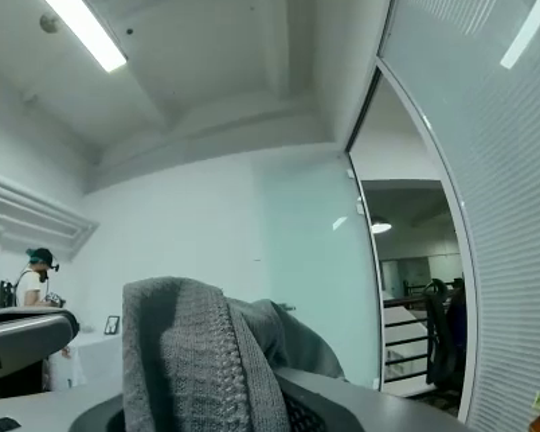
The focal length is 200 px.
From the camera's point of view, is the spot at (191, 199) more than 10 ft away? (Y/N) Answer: N
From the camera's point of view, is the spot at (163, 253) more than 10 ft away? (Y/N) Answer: N
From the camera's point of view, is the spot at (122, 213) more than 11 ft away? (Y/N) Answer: N
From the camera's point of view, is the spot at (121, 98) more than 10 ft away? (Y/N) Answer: N
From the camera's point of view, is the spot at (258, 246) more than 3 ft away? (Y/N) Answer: Y
